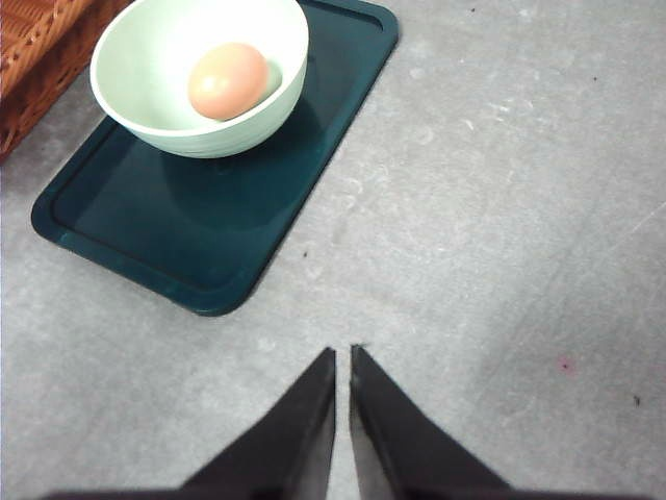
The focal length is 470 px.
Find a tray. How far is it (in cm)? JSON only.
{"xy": [190, 228], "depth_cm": 29.9}
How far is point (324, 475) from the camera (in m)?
0.095
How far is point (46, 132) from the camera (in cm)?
34.6
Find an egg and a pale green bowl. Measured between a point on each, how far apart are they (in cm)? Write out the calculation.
Egg: pixel (227, 82), depth ≈ 29.7 cm
Pale green bowl: pixel (147, 54), depth ≈ 31.2 cm
Gap across the image ≈ 6.1 cm
Depth gap = 31.2 - 29.7 = 1.5 cm
Straight-line distance = √(gap across the image² + depth gap²) = √(6.1² + 1.5²) = 6.3 cm
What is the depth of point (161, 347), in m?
0.272
